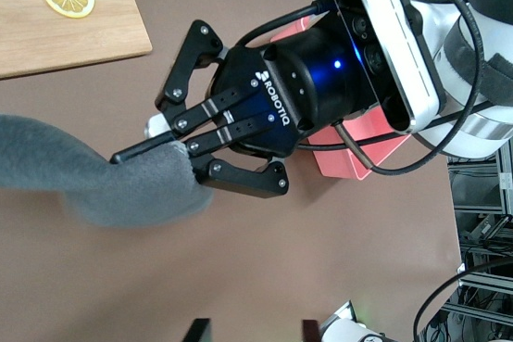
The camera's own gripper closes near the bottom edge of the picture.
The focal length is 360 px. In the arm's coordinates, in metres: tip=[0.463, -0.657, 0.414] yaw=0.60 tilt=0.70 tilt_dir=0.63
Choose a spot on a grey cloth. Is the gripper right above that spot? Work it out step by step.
Grey cloth: at (92, 175)
Going straight down, the gripper lands at: (73, 237)
Gap right in the picture ~ -0.045 m (measured in the arm's xy plane; from this camera angle, the point appears right of the landing spot)
Gap up in the picture ~ 0.077 m
Picture right, in the arm's axes = (cos(yaw), sin(yaw)) = (cos(0.60), sin(0.60)) = (0.825, 0.565)
Picture up, in the arm's axes = (-sin(yaw), cos(yaw)) = (-0.565, 0.825)
Move = gap right * picture right + gap up * picture up = -0.045 * (0.825, 0.565) + 0.077 * (-0.565, 0.825) = (-0.081, 0.038) m
Target = tip + move = (0.463, -0.657) + (-0.081, 0.038) = (0.382, -0.619) m
Length of the move = sqrt((-0.081)**2 + 0.038**2) = 0.089 m
Lined up (within 0.02 m)? 0.089 >= 0.02, so no
